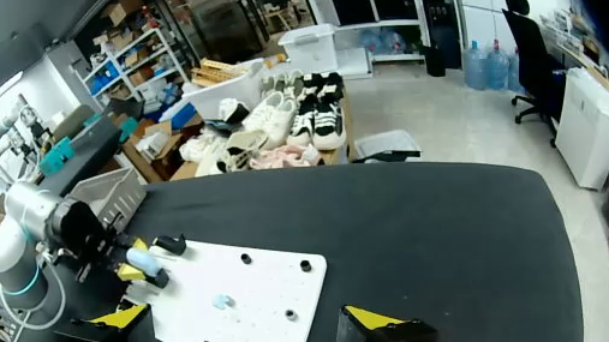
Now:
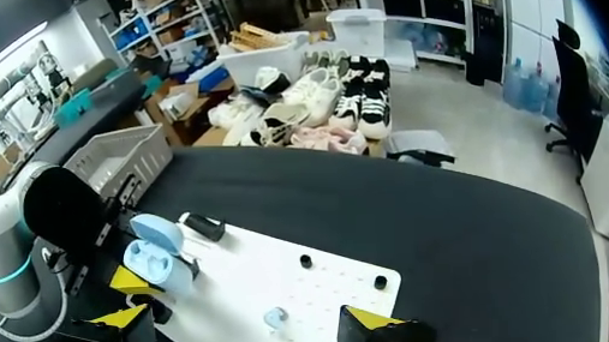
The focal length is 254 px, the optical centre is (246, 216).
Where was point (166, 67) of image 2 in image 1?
[140, 108]
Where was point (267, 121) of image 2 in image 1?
[229, 150]
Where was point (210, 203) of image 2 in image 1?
[177, 225]
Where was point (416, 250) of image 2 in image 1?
[341, 236]
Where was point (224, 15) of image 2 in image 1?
[188, 49]
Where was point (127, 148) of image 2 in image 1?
[107, 190]
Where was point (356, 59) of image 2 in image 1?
[308, 77]
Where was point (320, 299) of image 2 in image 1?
[259, 286]
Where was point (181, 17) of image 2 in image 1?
[149, 56]
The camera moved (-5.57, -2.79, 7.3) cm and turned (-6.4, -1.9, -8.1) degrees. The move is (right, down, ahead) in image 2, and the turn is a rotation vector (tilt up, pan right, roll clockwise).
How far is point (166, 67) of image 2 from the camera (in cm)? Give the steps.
In image 1: (140, 108)
Lens distortion: too large to triangulate
Depth by eye ≈ 322.2 cm
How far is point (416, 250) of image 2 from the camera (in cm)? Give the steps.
In image 1: (341, 236)
Lens distortion: too large to triangulate
Depth by eye ≈ 22.8 cm
